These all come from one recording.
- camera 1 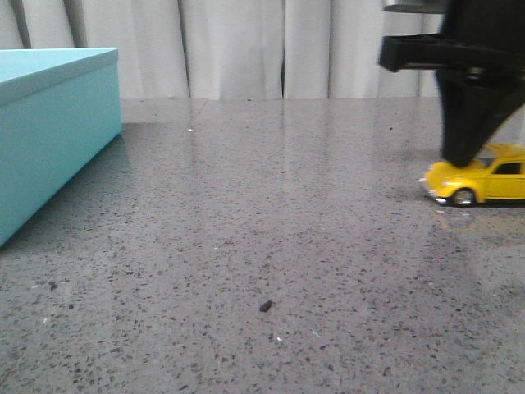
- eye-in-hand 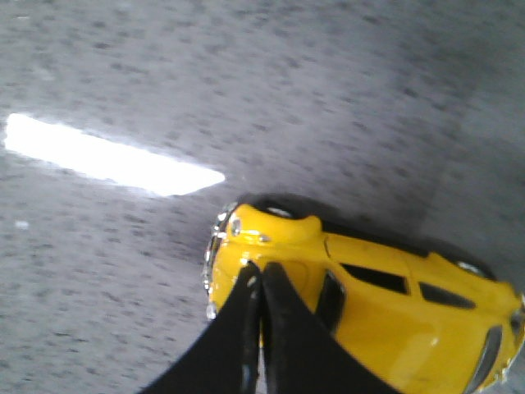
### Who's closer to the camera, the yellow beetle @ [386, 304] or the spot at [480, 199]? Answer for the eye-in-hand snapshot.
The yellow beetle @ [386, 304] is nearer the lens.

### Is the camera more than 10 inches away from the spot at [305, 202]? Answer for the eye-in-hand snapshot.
No.

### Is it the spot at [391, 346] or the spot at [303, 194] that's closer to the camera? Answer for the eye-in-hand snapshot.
The spot at [391, 346] sits closer.

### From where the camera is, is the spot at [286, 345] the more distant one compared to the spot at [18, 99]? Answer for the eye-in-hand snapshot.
No.

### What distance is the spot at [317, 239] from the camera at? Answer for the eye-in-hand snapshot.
Depth: 5.1 inches.

